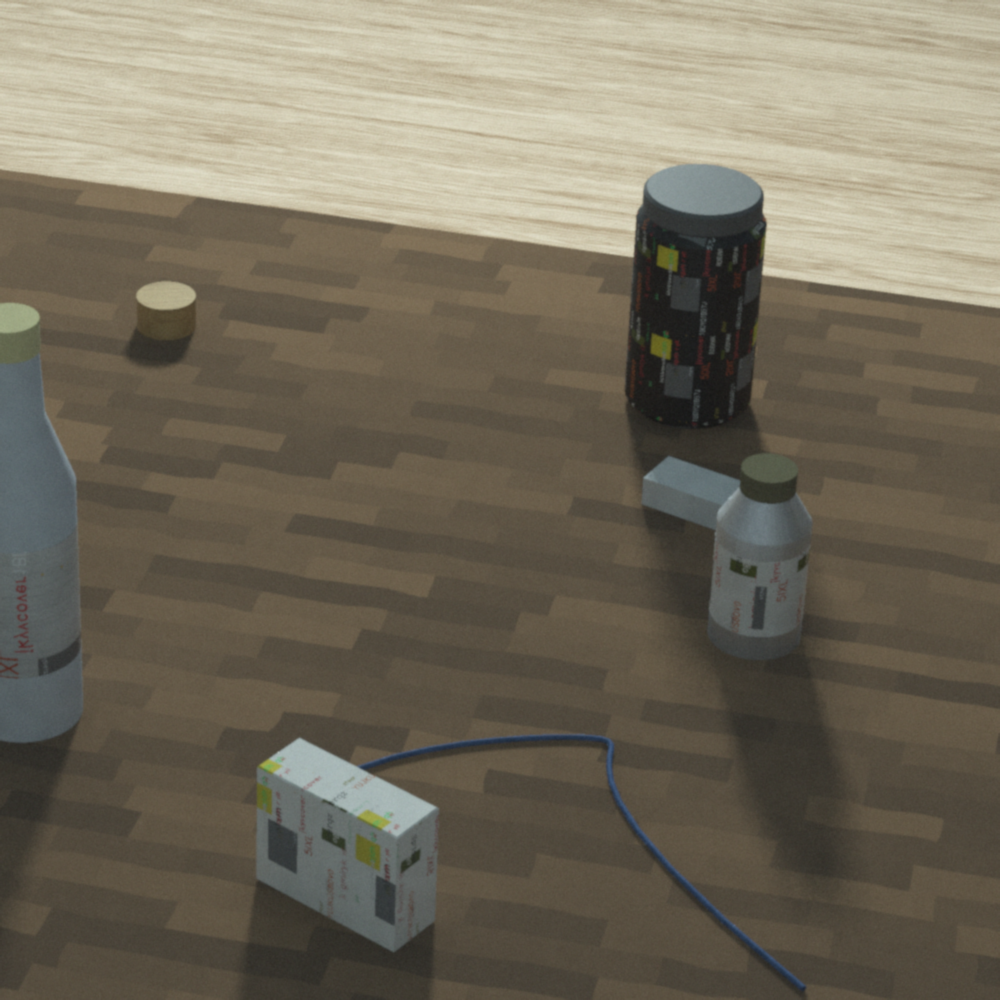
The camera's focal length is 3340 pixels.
**Question:** Which is the closer of the two, the box at <347, 844> or the block at <687, 491>? Reply in plain English.
**Answer:** the box

**Question:** does the jar at <695, 296> exceed 130 cm in distance from the camera
Write 1 for yes and 0 for no.
**Answer:** 1

**Question:** In three-dimensional space, how far apart are the block at <687, 491> and the cylinder at <166, 310>? Reply in plain English.
**Answer:** 37 cm or so.

